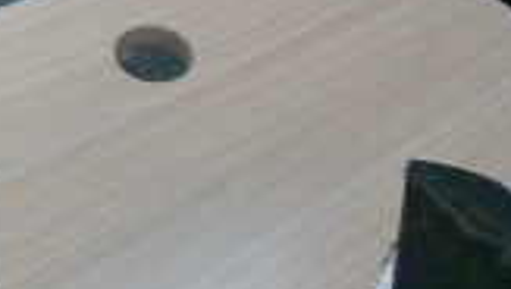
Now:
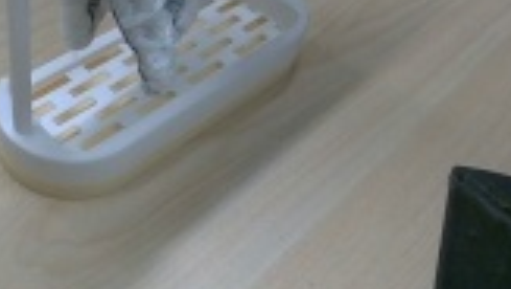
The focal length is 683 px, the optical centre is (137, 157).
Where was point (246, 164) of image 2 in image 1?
out of view
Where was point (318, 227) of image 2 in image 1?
out of view
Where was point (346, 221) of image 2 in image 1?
out of view
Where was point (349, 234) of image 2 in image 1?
out of view
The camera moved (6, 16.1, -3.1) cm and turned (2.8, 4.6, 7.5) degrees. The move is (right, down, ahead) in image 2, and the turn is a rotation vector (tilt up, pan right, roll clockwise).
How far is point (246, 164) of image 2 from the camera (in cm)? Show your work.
Same point in image 1: out of view, so can't triangulate
Depth: about 29.6 cm
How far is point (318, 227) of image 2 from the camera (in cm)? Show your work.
Same point in image 1: out of view, so can't triangulate
Depth: about 27.8 cm
